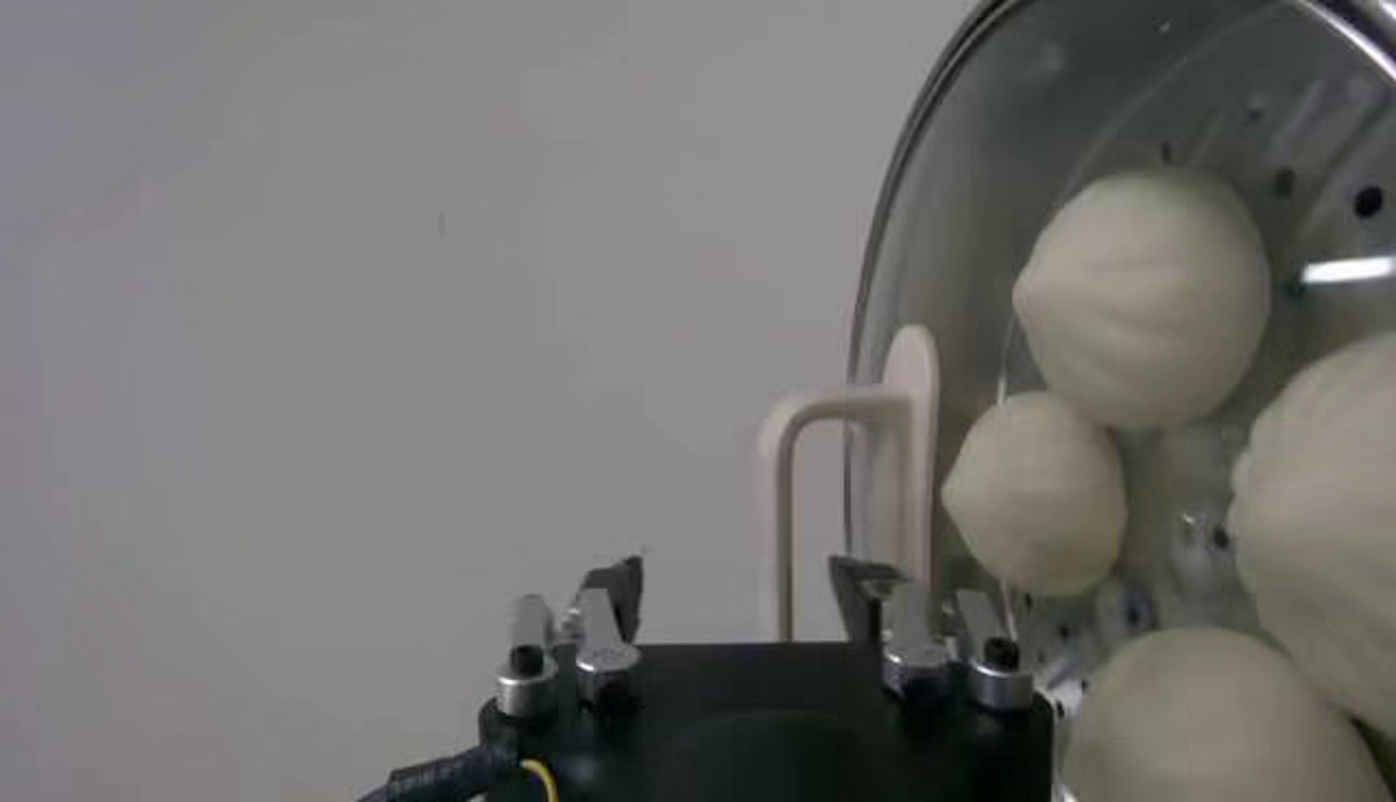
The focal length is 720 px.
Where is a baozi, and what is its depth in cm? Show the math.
Location: (1141, 290)
Endpoints: (1120, 176), (1164, 422)
Apparent size = sqrt((1164 - 1120)**2 + (422 - 176)**2) = 250 px
Real size ~ 7.2 cm
Distance = focal length * real size / apparent size = 720 * 7.2 / 250 = 20.7 cm
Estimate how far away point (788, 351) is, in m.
0.510
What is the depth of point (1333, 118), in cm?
17.3
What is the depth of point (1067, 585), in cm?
26.2
